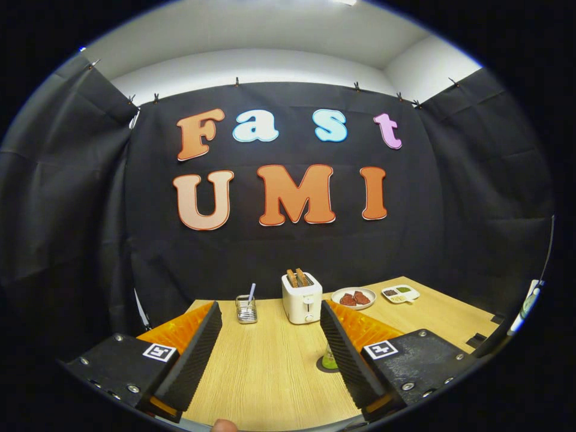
What distance separates the straw located at (252, 291) from the small divided dish located at (399, 293)?
Answer: Roughly 66.8 centimetres in a straight line.
If I'm looking through this camera, how far away is the white toaster located at (301, 298)?
Answer: Roughly 61.3 centimetres.
For this image, determine the depth of the straw located at (252, 291).
Answer: The straw located at (252, 291) sits about 72.5 centimetres away.
Along the camera's depth axis, how much farther is the point at (404, 141) than the point at (141, 165)?
Answer: Approximately 26.1 centimetres.
Could you check if the small divided dish located at (399, 293) is closer to the camera than 50 centimetres? (yes/no)
Answer: no
